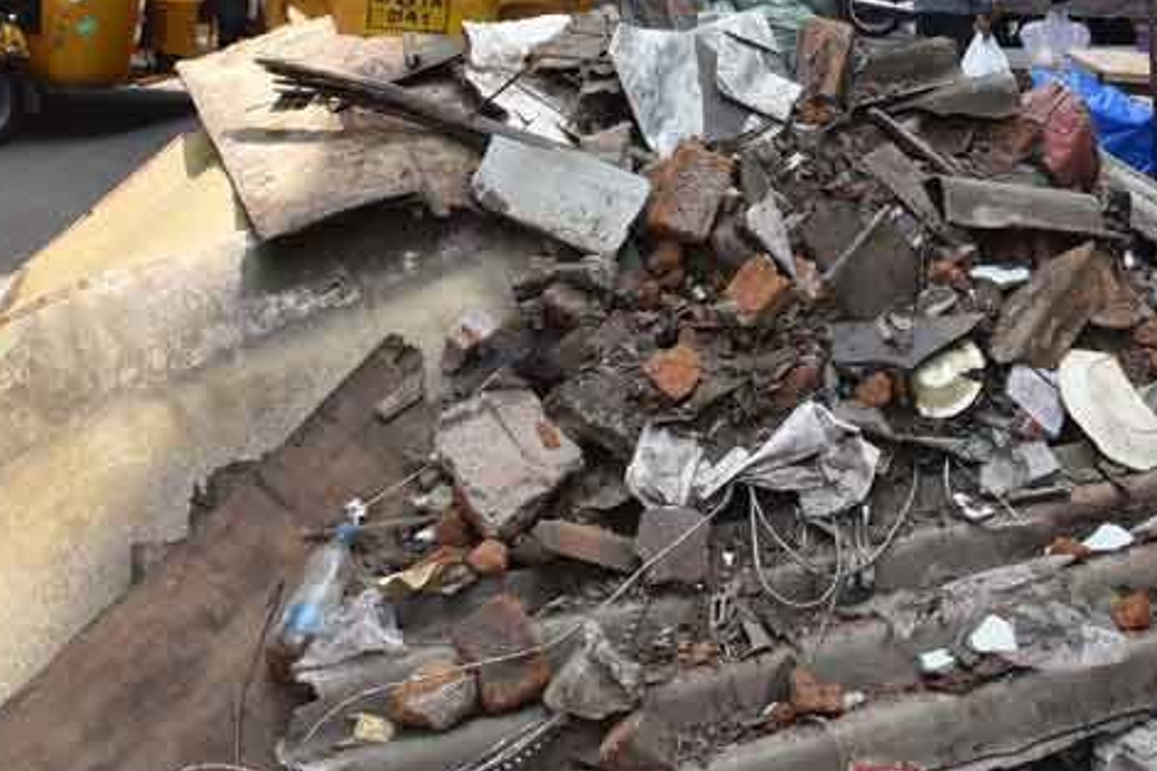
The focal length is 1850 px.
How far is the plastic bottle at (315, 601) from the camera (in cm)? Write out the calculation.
Edges: (354, 525), (280, 657)
Physical span ≈ 36.8 cm
Span in pixels = sqrt((354 - 280)^2 + (657 - 525)^2) = 151 px
Depth = focal length * physical span / span in pixels = 1850 * 36.8 / 151 = 450.9 cm
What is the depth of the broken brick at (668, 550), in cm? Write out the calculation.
Edges: (673, 506), (673, 585)
Physical span ≈ 19.7 cm
Span in pixels = 585 - 506 = 79 px
Depth = focal length * physical span / span in pixels = 1850 * 19.7 / 79 = 461.3 cm
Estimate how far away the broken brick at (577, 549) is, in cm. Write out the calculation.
Edges: (529, 531), (638, 557)
Physical span ≈ 27.7 cm
Span in pixels = sqrt((638 - 529)^2 + (557 - 531)^2) = 112 px
Depth = focal length * physical span / span in pixels = 1850 * 27.7 / 112 = 457.5 cm
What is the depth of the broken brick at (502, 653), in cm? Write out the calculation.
Edges: (481, 601), (523, 706)
Physical span ≈ 26.0 cm
Span in pixels = sqrt((523 - 481)^2 + (706 - 601)^2) = 113 px
Depth = focal length * physical span / span in pixels = 1850 * 26.0 / 113 = 425.7 cm
